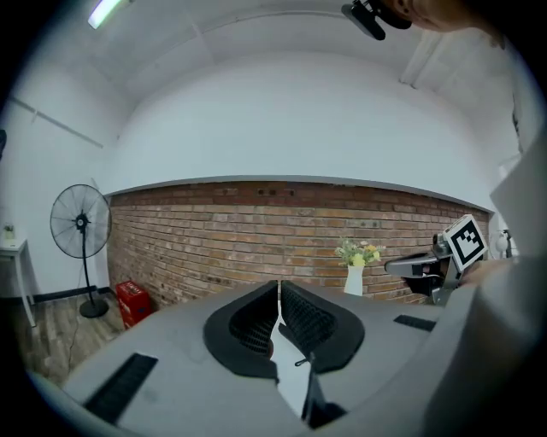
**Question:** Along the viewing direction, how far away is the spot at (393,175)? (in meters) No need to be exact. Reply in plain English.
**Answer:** Roughly 0.58 m.

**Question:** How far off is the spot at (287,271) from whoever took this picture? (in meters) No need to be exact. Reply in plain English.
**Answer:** Close to 0.72 m.

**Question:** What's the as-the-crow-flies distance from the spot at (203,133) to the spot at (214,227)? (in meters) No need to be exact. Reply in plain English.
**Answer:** It comes to 0.66 m.

